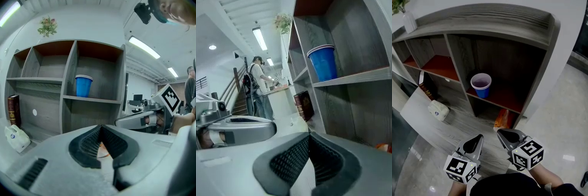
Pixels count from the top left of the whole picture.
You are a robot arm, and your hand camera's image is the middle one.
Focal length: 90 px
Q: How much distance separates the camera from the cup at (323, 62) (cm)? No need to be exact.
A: 19 centimeters
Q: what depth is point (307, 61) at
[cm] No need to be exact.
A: 29 centimeters
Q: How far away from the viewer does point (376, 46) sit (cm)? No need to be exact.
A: 13 centimeters
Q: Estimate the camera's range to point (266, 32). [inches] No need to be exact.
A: 91 inches
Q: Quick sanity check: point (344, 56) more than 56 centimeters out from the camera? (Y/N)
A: N
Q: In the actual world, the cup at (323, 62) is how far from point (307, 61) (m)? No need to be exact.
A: 0.10 meters
